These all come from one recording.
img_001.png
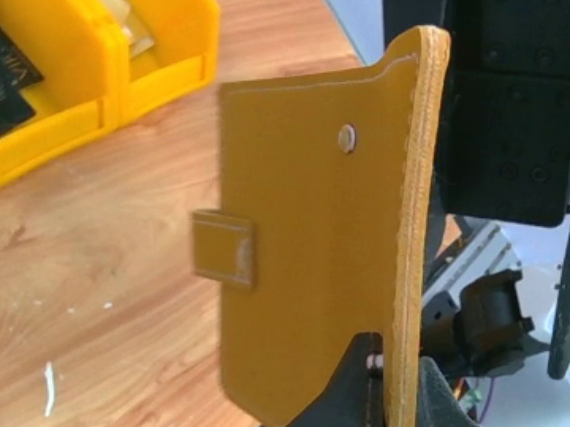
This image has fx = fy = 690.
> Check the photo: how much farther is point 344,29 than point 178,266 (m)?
I'd say 0.352 metres.
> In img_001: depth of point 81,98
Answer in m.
Looks like 0.519 metres.
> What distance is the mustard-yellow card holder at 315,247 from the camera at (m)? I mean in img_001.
About 0.170 metres.
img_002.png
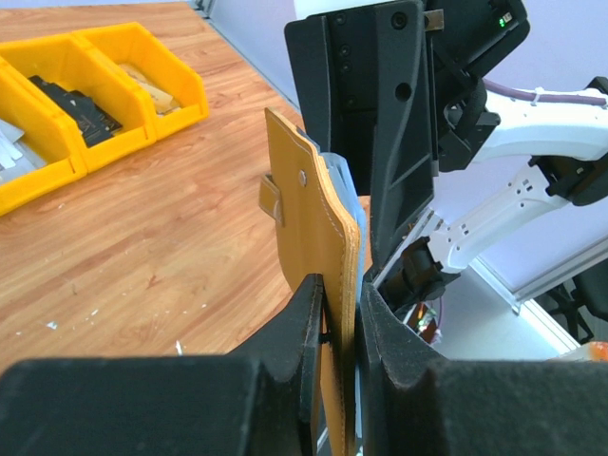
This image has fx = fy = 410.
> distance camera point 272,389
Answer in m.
Maybe 0.042 metres.
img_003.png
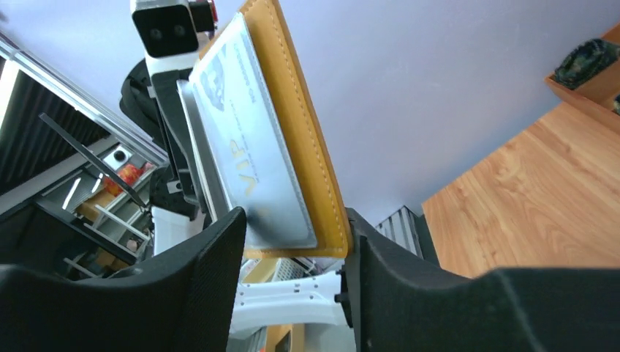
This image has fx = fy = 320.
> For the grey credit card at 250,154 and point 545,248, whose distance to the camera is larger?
That would be point 545,248.
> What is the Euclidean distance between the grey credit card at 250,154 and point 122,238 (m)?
Straight line: 4.556 metres.
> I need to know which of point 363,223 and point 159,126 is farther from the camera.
I'd go with point 159,126.
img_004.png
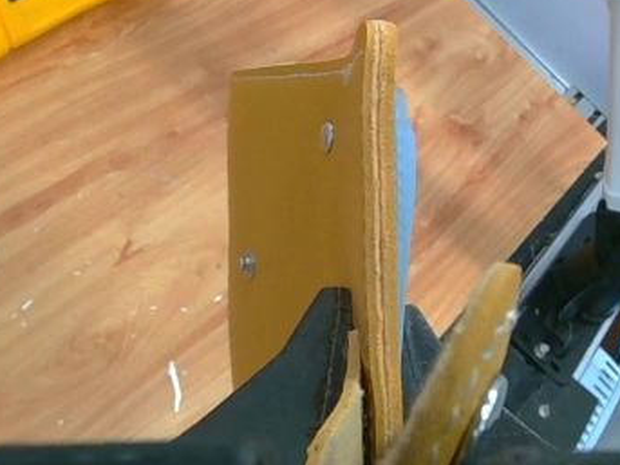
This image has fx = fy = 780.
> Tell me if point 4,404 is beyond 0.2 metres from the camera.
Yes.
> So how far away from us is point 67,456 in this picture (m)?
It's 0.036 metres away.
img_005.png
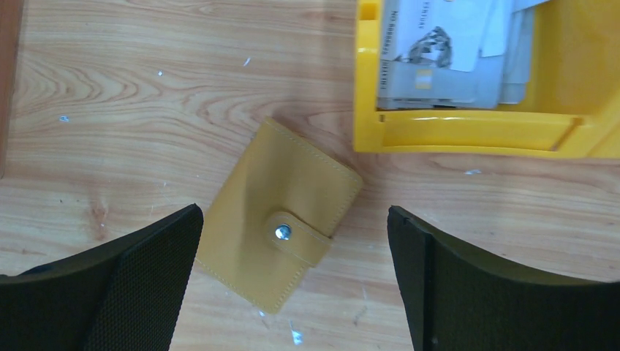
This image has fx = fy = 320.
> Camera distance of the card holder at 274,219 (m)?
Roughly 0.189 metres.
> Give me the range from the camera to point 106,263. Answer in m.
It's roughly 0.081 metres from the lens.
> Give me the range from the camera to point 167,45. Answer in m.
That's 0.221 metres.
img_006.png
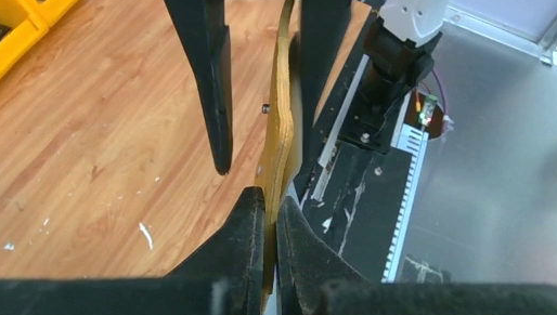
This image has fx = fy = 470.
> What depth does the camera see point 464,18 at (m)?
Roughly 0.845 metres.
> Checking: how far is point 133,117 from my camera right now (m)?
Roughly 0.595 metres.
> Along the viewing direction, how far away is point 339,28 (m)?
Maybe 0.147 metres.
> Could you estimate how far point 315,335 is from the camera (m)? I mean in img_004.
That's 0.120 metres.
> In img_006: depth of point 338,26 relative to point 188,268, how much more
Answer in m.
By about 0.058 metres.
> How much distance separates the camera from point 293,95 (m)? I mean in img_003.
Estimated at 0.118 metres.
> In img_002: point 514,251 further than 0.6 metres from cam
Yes.
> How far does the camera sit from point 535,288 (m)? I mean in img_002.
Roughly 0.874 metres.
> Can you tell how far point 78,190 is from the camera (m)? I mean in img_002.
About 0.573 metres.
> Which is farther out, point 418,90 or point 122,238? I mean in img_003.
Point 122,238 is farther.
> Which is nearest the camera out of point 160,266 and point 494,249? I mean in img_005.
Point 160,266, it seems.
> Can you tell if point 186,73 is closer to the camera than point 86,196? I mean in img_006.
No.
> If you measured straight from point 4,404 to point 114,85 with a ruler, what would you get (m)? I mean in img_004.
About 0.258 metres, straight-line.
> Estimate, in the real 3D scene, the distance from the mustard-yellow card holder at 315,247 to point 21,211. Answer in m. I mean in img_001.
Straight line: 0.362 metres.
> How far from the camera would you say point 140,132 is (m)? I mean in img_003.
Roughly 0.723 metres from the viewpoint.
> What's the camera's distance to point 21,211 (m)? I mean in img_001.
0.485 metres.
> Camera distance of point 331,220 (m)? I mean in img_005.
It's about 0.187 metres away.
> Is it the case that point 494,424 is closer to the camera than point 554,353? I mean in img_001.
No.
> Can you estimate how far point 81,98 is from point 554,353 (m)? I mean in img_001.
My estimate is 0.434 metres.
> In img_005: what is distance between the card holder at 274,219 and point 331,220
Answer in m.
Approximately 0.034 metres.
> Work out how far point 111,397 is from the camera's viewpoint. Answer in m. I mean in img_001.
0.465 metres from the camera.
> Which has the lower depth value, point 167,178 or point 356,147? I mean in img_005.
Point 356,147 is the nearer one.
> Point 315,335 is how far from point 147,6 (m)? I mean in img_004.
It's about 0.604 metres.
